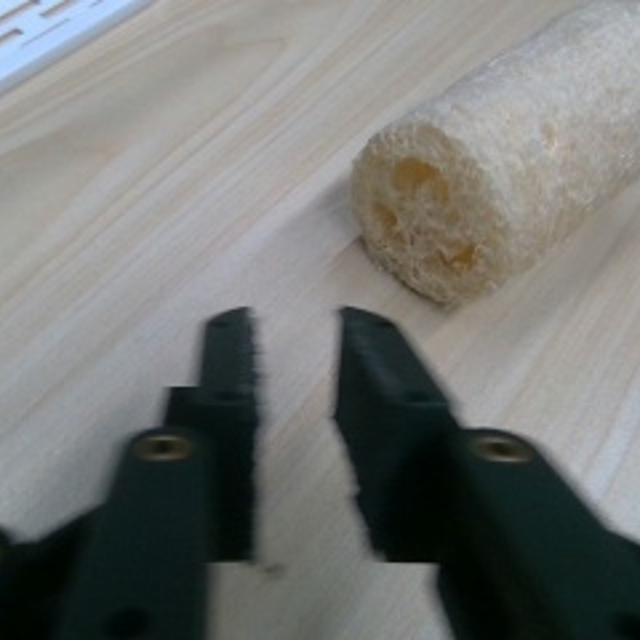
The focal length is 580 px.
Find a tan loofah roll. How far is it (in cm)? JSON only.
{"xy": [486, 172], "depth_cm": 12.2}
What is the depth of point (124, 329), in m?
0.148
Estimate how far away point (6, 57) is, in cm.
19.0
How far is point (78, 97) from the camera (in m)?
0.189
